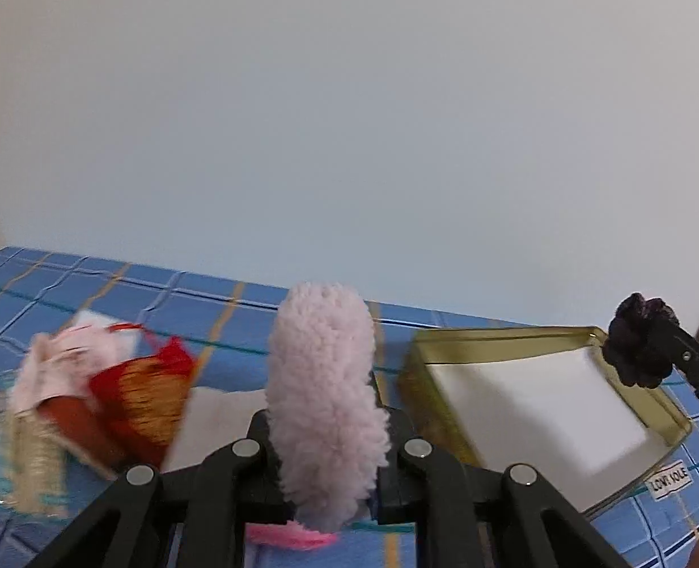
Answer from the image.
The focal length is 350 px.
Given 500mm, is the spot at pixel (432, 151) nearer the camera than that?
Yes.
What's the straight distance from the spot at pixel (307, 236) over to the spot at pixel (435, 249)?
128mm.
Tell me the distance between the camera and the spot at pixel (435, 249).
344mm.
Estimate depth: the spot at pixel (619, 266).
364mm.
Which one is closer up, the spot at pixel (565, 128) or the spot at pixel (602, 303)?
The spot at pixel (565, 128).
Need depth of the spot at pixel (393, 289) from the camera.
361mm.
What distance is the spot at pixel (307, 236) from the camera at?
330mm.
